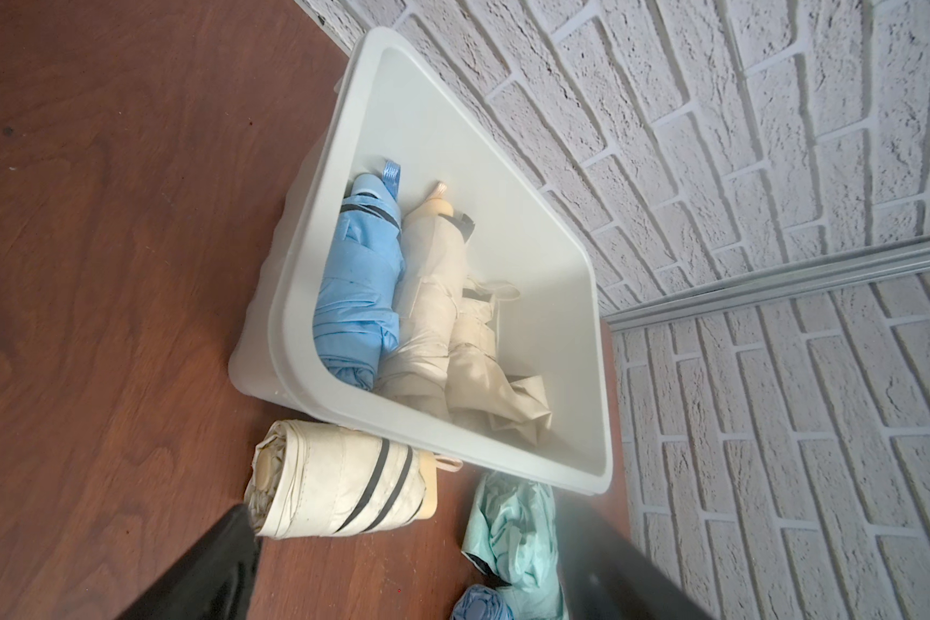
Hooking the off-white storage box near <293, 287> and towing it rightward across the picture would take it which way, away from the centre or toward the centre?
toward the centre
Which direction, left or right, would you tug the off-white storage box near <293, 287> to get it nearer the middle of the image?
right
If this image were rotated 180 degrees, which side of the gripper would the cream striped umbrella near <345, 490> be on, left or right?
right
